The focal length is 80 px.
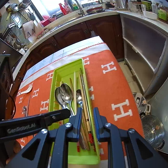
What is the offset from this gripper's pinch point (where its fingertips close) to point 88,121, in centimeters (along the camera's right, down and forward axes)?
(0.3, 4.4, 4.6)

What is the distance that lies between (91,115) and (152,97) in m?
0.795

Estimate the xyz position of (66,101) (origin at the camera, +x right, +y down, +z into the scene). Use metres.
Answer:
(-0.054, 0.053, 0.231)

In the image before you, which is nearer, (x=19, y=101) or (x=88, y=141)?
(x=88, y=141)

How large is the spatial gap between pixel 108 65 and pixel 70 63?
138 mm

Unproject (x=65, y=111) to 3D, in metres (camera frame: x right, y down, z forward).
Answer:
(-0.034, 0.049, 0.136)

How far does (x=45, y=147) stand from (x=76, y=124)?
0.145 ft

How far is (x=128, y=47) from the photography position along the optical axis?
2.437ft

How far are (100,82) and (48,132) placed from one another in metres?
0.202

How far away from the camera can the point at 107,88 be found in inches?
8.60

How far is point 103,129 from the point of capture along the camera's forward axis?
0.239 feet

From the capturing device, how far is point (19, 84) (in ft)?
1.830

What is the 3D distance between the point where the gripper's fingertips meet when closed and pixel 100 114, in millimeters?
76

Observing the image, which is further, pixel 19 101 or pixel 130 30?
pixel 130 30

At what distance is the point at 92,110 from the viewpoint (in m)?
0.194

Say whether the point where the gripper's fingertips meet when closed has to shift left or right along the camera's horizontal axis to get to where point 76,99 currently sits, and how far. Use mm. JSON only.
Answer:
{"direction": "left", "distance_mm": 28}

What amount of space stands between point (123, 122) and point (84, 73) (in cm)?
16.5

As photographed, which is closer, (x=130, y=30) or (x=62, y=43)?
(x=130, y=30)

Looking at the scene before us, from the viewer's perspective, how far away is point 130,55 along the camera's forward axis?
757mm

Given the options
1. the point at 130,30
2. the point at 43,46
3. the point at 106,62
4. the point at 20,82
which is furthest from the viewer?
the point at 43,46

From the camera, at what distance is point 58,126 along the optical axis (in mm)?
193

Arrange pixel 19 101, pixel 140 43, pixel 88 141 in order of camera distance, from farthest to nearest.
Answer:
pixel 140 43
pixel 19 101
pixel 88 141

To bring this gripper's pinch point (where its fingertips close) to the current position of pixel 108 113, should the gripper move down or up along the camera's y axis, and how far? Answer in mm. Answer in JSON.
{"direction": "down", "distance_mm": 28}

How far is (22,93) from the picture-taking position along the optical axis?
0.364 meters

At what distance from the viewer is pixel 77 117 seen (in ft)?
0.307

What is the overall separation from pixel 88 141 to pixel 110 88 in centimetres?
15.5

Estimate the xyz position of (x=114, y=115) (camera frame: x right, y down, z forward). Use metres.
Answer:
(0.074, 0.075, 0.171)
